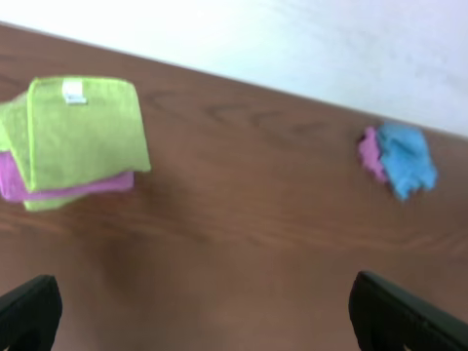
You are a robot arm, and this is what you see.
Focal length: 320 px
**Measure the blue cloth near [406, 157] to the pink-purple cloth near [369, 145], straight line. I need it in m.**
0.074 m

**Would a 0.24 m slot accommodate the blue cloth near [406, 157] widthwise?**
Yes

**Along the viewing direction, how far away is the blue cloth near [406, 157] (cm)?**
64.7 cm

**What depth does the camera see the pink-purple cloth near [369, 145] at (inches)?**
26.3 in

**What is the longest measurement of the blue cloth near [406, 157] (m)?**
0.150 m

